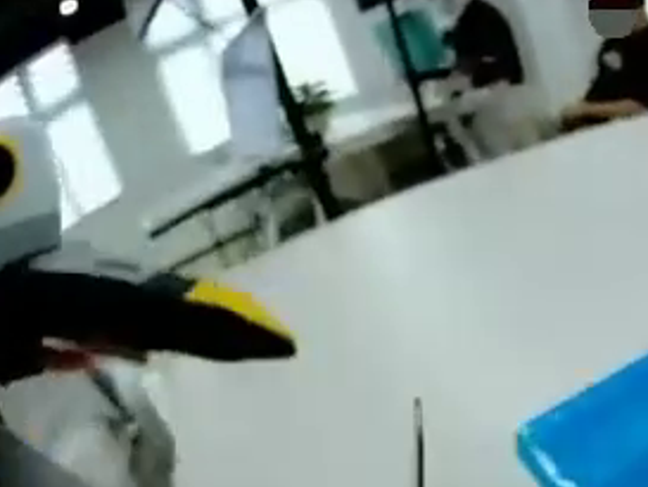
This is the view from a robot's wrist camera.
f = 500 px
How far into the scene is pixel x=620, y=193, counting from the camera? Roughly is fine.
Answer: 479 mm
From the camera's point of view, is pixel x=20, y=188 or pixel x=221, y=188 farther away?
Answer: pixel x=221, y=188
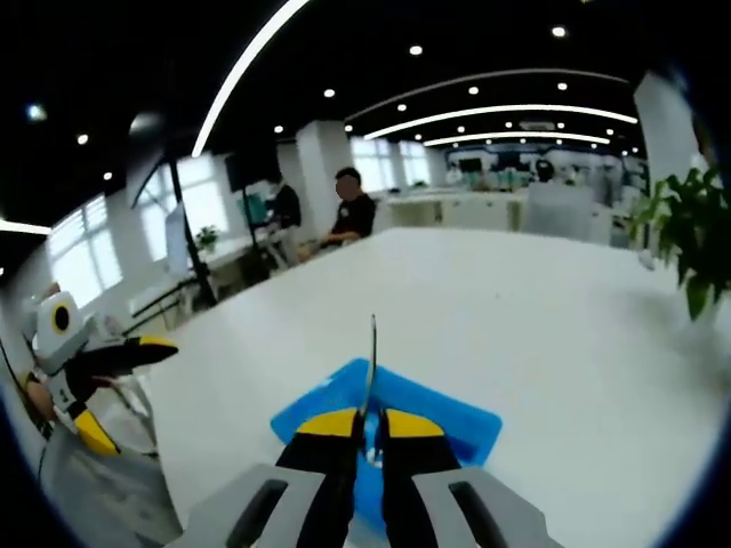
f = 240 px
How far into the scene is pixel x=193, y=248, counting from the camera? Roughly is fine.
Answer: 708 mm
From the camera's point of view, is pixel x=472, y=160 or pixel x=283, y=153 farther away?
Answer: pixel x=472, y=160
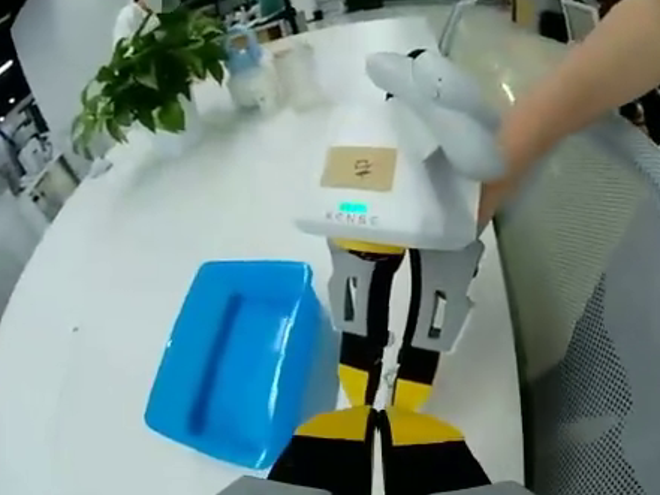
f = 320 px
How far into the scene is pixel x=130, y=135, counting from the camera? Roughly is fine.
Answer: 952 mm
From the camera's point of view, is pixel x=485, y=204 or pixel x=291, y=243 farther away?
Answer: pixel x=291, y=243
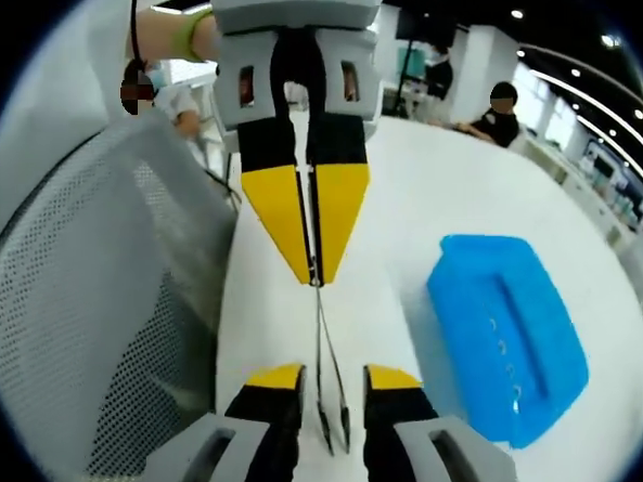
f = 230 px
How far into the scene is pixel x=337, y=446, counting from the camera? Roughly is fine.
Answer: 99 mm
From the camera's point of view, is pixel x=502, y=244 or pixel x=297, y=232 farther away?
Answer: pixel x=502, y=244
